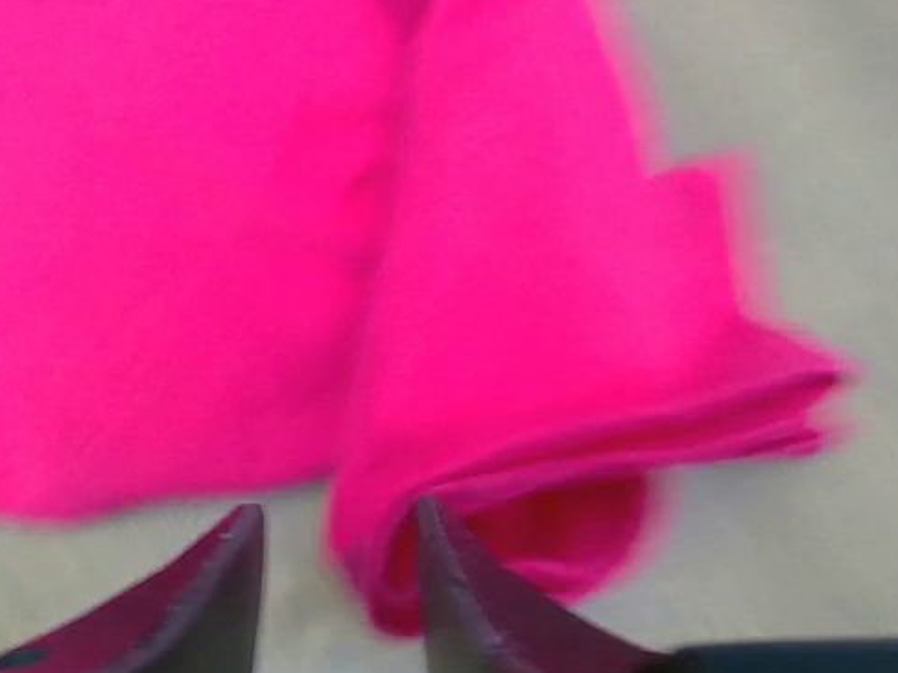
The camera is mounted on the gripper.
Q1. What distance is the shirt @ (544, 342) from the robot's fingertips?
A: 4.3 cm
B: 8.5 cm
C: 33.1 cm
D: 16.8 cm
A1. B

